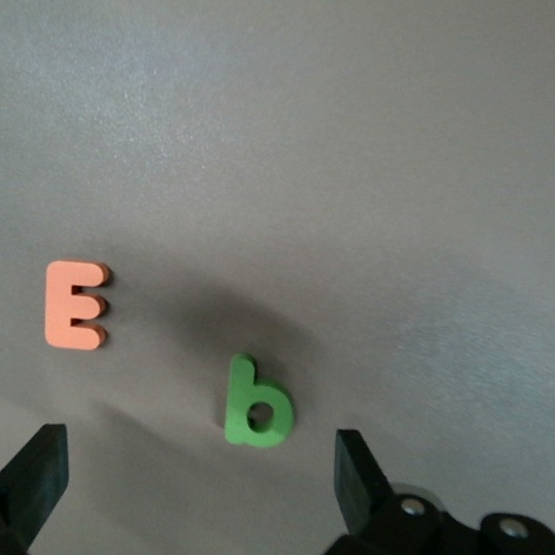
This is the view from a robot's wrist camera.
After swapping the positions of the orange letter located at (68, 307) and the small green letter located at (248, 390) in an editor, which side of the small green letter located at (248, 390) is the orange letter located at (68, 307) on, right or left?
1. right 2. left
1
Which side of the gripper, left or right, faces away from the orange letter located at (68, 307) in the camera image?
1. right 2. left
1
